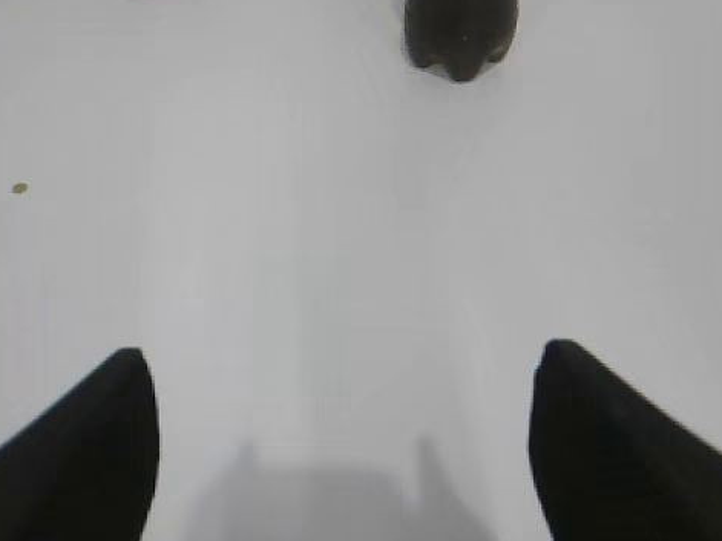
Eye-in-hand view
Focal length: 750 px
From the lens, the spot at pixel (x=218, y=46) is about 39.9cm away.
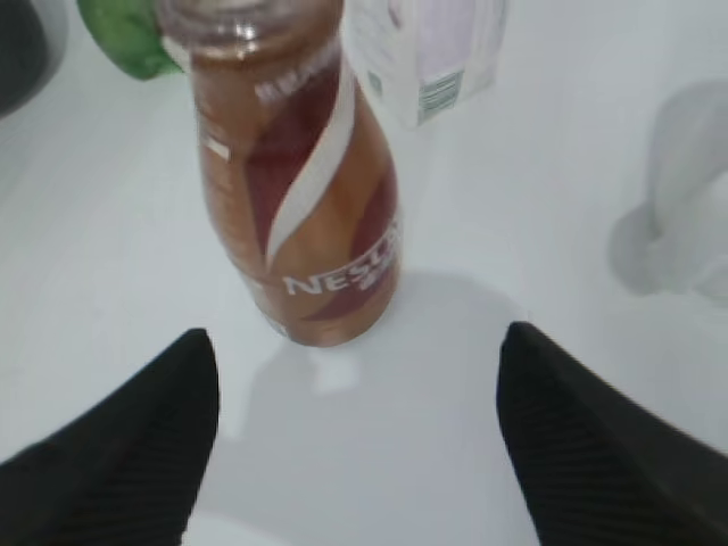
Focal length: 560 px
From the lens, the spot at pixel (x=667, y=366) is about 21.6cm away.
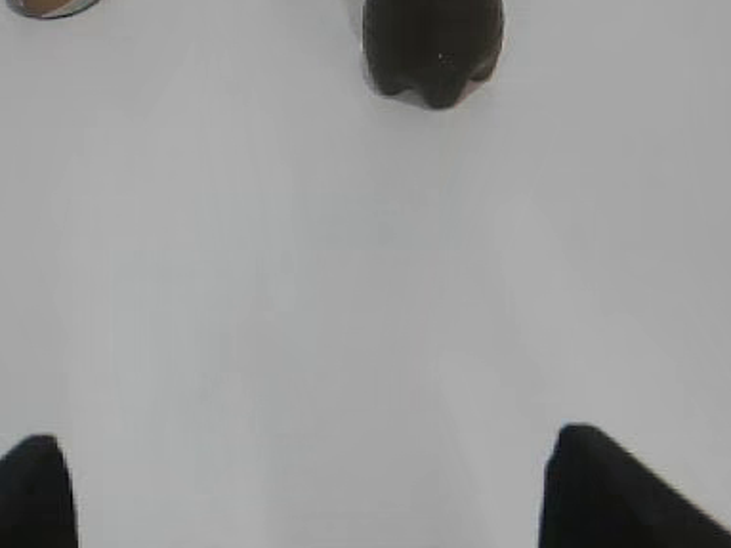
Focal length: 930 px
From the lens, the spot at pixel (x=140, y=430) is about 29.0cm away.
